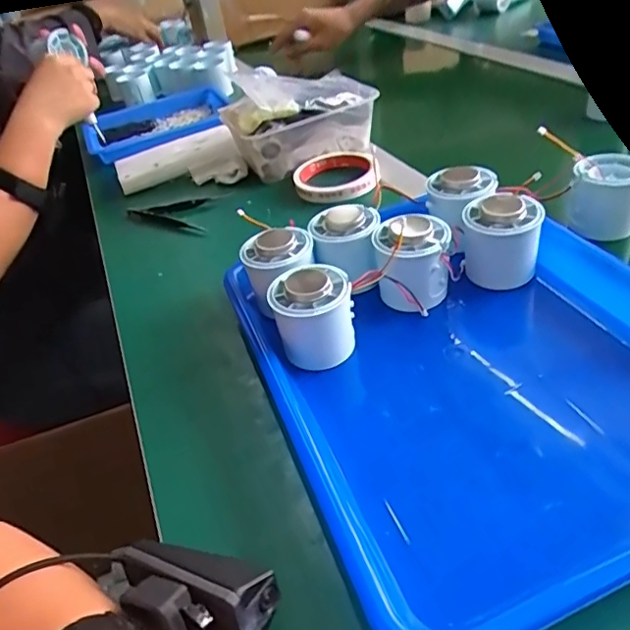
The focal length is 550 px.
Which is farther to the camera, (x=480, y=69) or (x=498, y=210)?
(x=480, y=69)

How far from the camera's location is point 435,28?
1.137m

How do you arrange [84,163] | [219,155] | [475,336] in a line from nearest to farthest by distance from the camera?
[475,336], [219,155], [84,163]

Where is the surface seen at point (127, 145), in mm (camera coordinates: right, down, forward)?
(-264, -238, 770)

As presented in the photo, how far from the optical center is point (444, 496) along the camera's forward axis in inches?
11.23

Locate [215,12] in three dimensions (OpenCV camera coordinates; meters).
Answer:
(-0.194, -0.590, 1.067)

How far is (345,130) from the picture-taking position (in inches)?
24.33

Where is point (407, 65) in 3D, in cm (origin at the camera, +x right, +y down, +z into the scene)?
(20.4, -55.0, 120.6)

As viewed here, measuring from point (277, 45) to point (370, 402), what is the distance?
802mm

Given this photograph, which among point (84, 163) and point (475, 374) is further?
point (84, 163)

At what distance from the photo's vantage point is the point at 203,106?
0.873m

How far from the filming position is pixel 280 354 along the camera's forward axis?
382mm

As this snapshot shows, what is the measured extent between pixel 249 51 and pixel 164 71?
0.331m

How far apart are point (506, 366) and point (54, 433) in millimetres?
640

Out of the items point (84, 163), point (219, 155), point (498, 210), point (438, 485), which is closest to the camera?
point (438, 485)

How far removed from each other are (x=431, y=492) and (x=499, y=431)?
5.6 cm

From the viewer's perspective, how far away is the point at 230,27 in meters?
1.102

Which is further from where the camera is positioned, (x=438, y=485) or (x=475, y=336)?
(x=475, y=336)

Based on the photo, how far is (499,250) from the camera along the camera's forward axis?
39.4cm

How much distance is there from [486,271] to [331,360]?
139mm

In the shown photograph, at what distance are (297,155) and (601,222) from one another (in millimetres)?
317

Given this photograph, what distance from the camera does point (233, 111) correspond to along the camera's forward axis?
0.632 m

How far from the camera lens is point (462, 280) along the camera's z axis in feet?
1.375
